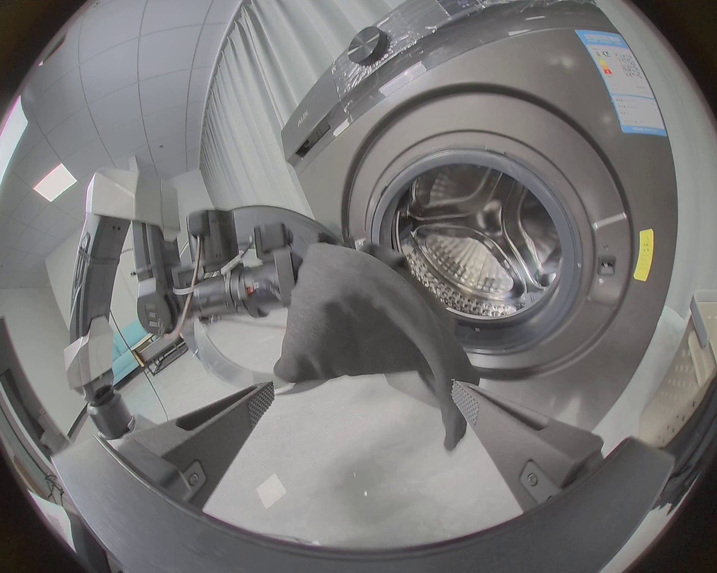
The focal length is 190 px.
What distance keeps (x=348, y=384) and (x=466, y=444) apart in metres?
0.488

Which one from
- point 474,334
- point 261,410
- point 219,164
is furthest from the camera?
point 219,164

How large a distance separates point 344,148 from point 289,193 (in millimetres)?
1192

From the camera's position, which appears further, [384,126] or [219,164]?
[219,164]

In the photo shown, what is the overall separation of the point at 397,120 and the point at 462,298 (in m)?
0.508

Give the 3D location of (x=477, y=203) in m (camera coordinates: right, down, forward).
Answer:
(0.300, -0.211, 0.427)

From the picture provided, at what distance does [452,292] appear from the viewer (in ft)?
1.861

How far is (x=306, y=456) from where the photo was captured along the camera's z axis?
1.600ft

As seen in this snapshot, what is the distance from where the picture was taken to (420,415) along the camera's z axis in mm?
515

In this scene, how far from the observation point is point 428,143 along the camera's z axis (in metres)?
0.203

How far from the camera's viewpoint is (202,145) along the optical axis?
2.446m

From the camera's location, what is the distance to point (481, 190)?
402 millimetres

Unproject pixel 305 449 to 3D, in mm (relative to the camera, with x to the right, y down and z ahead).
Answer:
(-181, 551, 514)

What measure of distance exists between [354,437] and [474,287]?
605 millimetres

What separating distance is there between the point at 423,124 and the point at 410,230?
428 millimetres

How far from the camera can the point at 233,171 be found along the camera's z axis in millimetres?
1862

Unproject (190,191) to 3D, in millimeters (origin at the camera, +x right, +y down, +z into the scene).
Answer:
(-3564, -1983, 3012)

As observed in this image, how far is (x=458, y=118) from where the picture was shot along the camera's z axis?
161mm

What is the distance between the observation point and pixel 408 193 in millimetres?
315

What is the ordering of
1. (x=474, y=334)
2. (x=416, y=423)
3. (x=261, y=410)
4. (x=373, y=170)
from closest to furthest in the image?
(x=261, y=410), (x=373, y=170), (x=474, y=334), (x=416, y=423)

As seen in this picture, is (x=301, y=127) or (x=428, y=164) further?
(x=301, y=127)

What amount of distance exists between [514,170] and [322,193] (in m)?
0.335

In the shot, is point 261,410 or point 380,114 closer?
point 261,410
